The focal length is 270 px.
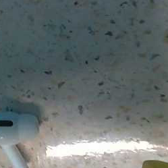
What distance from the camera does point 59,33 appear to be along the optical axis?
11.1cm

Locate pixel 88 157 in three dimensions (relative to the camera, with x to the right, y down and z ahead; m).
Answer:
(0.002, 0.034, 0.125)

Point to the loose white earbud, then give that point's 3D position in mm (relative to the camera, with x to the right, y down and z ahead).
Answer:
(12,131), at (-31, 20, 112)

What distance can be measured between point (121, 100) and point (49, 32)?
4.2 centimetres

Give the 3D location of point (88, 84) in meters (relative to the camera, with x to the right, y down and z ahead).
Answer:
(0.002, 0.000, 0.115)

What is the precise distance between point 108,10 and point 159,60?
0.095 ft

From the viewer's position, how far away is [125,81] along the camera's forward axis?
4.45 inches

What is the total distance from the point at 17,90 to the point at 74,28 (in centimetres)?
3.9

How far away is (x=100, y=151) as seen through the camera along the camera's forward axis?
124 millimetres

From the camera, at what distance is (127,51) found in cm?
11.0

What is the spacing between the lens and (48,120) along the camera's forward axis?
12.2 centimetres

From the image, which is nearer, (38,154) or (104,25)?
(104,25)

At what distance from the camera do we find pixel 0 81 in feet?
0.393

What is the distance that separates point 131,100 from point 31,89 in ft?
0.146

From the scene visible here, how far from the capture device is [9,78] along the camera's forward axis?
119mm

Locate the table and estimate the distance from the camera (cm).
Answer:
(144, 13), 10.5 cm

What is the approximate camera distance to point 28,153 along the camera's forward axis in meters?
0.129
